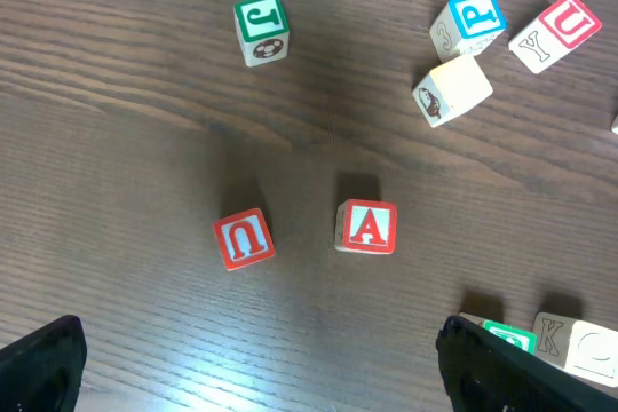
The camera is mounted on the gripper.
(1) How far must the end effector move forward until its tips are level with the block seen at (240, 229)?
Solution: About 11.9 centimeters.
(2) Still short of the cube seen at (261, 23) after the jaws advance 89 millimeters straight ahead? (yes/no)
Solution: yes
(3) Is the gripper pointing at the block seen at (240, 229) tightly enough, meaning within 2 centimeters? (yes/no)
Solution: no
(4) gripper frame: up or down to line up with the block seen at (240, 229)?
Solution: Down.
